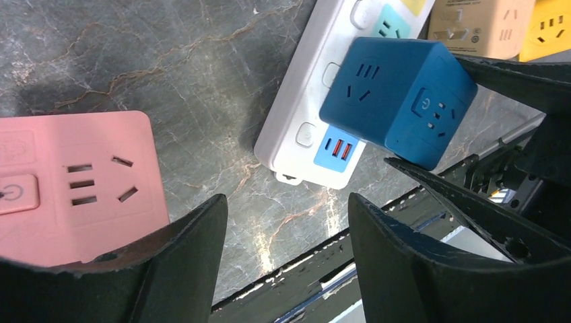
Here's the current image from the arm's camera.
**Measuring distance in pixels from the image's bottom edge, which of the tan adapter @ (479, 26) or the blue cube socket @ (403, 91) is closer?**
the blue cube socket

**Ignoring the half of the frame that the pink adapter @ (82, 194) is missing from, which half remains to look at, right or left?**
left

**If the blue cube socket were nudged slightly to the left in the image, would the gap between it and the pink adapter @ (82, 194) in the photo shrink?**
yes

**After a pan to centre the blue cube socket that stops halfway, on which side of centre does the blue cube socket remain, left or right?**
right

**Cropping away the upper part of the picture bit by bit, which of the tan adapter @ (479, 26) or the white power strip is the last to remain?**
the white power strip

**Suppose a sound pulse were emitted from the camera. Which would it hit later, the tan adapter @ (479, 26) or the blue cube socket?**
the tan adapter

